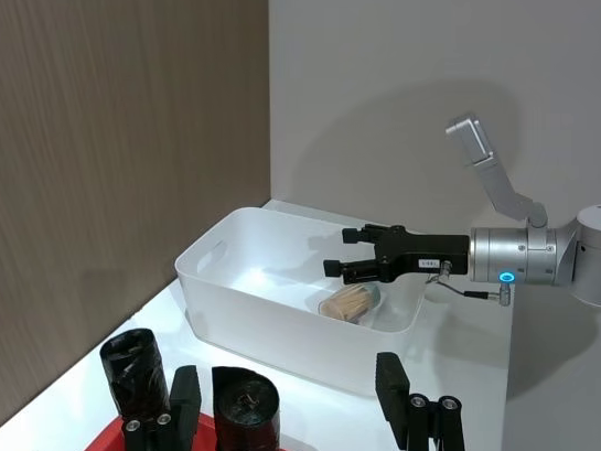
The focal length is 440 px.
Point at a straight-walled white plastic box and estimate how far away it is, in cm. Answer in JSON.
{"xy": [254, 283], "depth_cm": 69.7}
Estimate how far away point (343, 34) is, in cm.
73.2
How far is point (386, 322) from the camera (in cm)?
62.5
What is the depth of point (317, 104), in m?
0.81
